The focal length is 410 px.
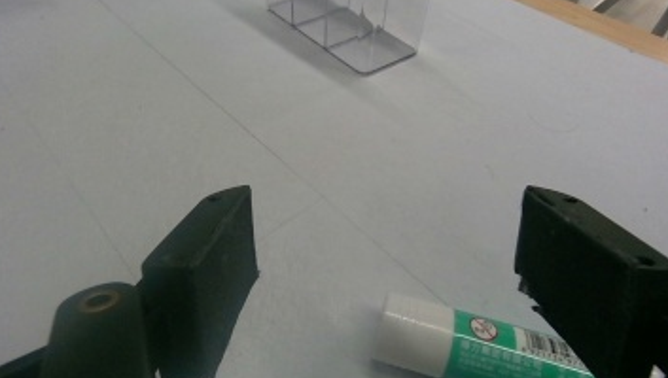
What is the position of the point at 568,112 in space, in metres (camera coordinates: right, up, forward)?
(0.161, 0.053, 0.275)

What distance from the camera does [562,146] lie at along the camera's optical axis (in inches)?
9.95

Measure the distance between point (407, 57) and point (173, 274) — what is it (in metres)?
0.28

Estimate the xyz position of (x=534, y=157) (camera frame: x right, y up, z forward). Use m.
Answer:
(0.122, 0.019, 0.245)

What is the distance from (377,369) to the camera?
0.532 ft

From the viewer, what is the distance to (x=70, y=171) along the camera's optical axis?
0.734ft

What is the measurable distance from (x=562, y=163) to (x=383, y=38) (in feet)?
0.46

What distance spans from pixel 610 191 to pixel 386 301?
0.16 m

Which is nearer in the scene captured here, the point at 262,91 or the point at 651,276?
the point at 651,276

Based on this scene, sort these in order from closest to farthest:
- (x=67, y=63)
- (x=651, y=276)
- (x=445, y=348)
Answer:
1. (x=651, y=276)
2. (x=445, y=348)
3. (x=67, y=63)

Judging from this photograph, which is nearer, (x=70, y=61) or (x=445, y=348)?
(x=445, y=348)

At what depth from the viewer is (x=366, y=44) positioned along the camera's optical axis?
10.76 inches

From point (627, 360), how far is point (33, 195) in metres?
0.25

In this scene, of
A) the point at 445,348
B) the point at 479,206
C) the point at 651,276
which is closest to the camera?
the point at 651,276

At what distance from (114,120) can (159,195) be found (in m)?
0.07

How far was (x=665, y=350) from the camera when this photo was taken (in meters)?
0.07

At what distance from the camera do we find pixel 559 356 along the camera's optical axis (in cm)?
14.4

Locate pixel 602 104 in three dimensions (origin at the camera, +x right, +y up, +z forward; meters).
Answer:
(0.190, 0.060, 0.282)

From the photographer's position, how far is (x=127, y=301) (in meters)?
0.07

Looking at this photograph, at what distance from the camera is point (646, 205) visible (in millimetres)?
225

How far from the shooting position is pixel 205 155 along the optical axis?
23.5cm

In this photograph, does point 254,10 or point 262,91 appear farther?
point 254,10

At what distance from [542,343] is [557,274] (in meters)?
0.08
